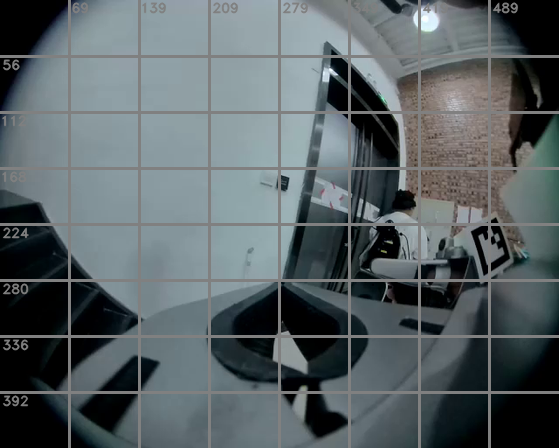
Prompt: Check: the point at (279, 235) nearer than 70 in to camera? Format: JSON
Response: {"estimate": true}

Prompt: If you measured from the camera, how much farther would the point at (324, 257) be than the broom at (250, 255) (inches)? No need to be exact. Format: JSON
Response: {"estimate_in": 26}

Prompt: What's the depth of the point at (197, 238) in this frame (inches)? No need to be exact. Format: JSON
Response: {"estimate_in": 26}

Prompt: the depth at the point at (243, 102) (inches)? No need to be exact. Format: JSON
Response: {"estimate_in": 24}

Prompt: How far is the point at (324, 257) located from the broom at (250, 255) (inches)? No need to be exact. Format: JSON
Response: {"estimate_in": 39}

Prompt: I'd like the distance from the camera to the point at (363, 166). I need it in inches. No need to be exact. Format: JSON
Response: {"estimate_in": 61}

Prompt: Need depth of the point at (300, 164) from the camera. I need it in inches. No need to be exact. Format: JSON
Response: {"estimate_in": 35}

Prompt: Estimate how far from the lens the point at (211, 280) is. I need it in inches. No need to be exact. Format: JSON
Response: {"estimate_in": 29}

